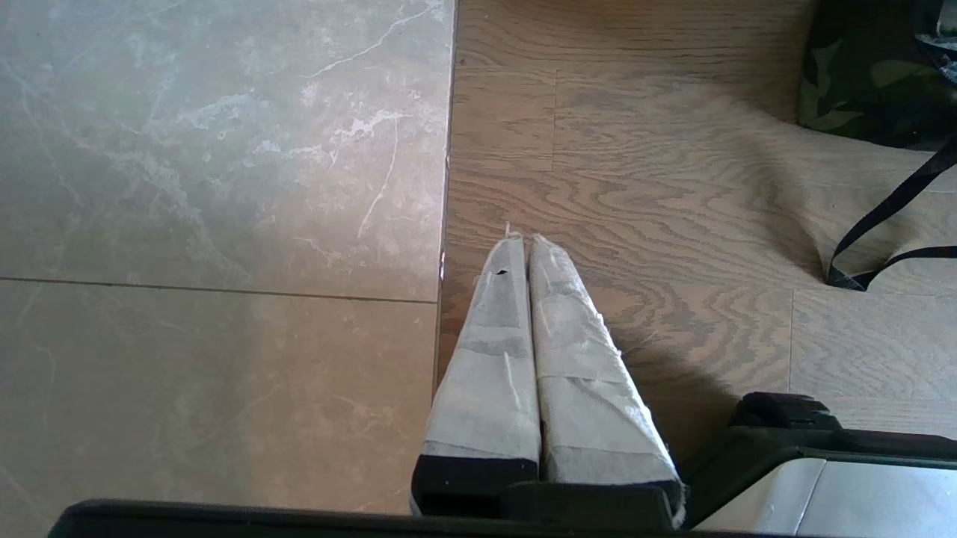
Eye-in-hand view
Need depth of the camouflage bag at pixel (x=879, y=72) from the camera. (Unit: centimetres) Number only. 47.6
